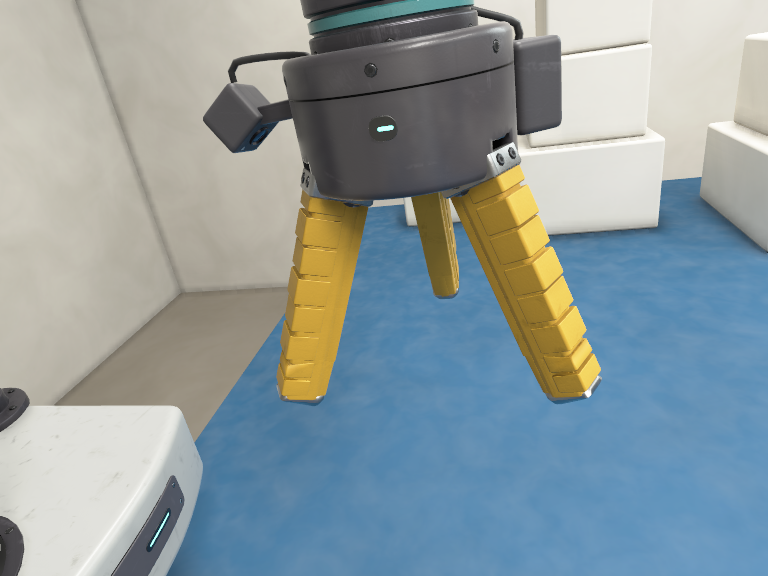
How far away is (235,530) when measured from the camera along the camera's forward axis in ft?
1.892

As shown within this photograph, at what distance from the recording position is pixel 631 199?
1122 millimetres

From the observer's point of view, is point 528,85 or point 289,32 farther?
point 289,32

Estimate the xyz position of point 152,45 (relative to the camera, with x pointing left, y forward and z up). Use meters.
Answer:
(1.132, 2.506, 1.186)

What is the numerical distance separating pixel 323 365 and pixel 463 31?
14.4 cm

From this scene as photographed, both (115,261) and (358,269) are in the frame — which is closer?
(358,269)

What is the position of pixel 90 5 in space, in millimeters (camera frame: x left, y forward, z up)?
(1416, 2472, 1363)

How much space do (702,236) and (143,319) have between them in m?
2.666

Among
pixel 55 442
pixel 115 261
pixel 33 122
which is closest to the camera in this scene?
pixel 55 442

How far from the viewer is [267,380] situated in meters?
0.836

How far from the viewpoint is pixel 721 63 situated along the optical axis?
2122mm

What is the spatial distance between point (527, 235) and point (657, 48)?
95.98 inches

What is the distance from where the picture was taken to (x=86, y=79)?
2517 millimetres

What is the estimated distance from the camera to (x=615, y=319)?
843 mm

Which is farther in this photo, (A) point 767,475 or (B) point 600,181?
(B) point 600,181

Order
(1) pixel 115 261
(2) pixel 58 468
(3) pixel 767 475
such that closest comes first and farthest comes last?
1. (2) pixel 58 468
2. (3) pixel 767 475
3. (1) pixel 115 261

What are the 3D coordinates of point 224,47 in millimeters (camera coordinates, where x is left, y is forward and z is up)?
(762, 2449, 1149)

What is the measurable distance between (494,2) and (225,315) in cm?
199.5

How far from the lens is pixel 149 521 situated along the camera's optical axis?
1.240 feet

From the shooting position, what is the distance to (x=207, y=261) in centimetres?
302.3

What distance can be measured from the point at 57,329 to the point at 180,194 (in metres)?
0.963

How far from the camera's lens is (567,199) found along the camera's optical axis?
3.761 feet

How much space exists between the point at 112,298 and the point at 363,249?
1872mm
